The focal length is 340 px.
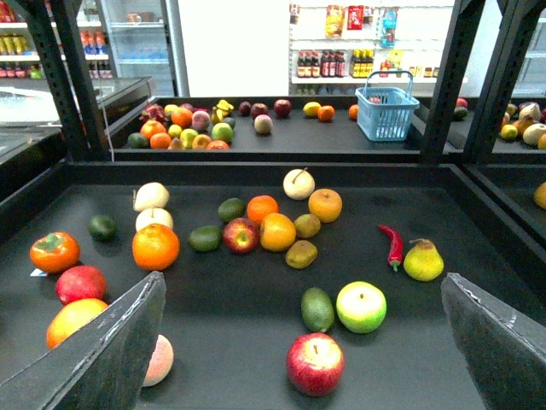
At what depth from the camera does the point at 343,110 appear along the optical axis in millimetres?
1839

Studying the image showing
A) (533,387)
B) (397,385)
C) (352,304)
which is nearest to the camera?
(533,387)

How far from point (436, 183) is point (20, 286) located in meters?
1.110

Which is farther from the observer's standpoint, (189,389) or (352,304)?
(352,304)

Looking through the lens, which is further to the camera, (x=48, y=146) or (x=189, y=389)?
(x=48, y=146)

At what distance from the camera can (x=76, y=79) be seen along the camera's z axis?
956 mm

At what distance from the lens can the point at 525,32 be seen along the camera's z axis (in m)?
0.887

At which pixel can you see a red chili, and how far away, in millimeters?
(392, 246), 767 millimeters

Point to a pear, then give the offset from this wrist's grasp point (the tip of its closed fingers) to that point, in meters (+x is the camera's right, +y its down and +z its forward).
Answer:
(424, 260), offset (0.297, 0.081, 0.579)

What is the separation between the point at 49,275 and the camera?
2.355 ft

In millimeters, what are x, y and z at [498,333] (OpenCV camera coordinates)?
(52, 29, 77)

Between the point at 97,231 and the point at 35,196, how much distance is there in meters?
0.281

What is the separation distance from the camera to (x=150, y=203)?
88.1 cm

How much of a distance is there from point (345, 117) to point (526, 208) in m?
0.962

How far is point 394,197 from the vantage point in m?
0.989

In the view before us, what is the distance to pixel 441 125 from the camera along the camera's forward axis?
1.011 m

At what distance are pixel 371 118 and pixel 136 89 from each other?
4.073 feet

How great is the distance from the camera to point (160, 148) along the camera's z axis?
4.219 feet

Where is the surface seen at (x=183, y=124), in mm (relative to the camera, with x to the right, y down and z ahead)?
(-412, -393, 1572)
